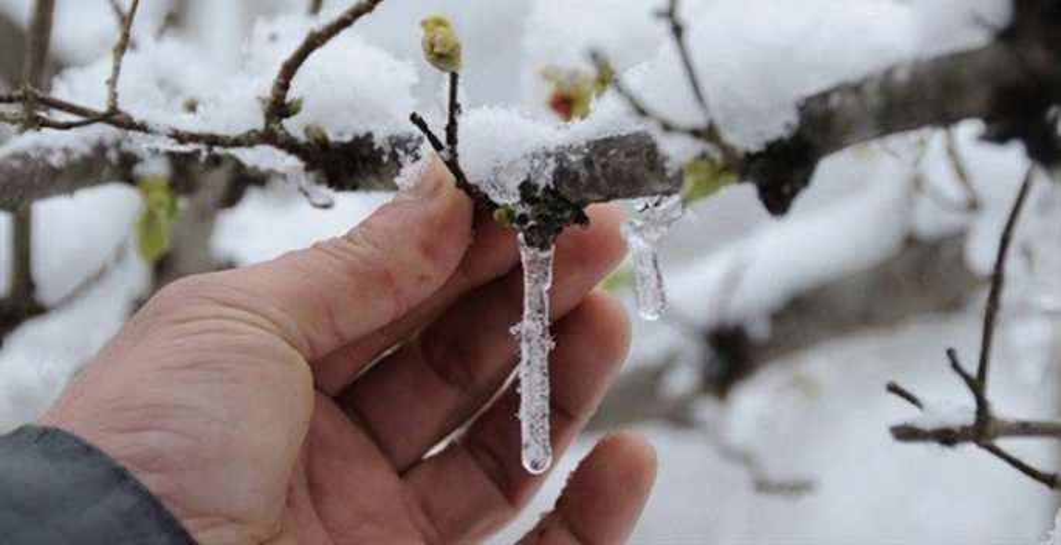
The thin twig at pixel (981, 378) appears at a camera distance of 44 centimeters.
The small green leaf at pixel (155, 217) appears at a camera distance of 58 centimeters.
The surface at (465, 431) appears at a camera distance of 63 centimeters.
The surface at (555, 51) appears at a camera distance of 62 centimeters.
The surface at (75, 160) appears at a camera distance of 56 centimeters.
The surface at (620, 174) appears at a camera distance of 44 centimeters.
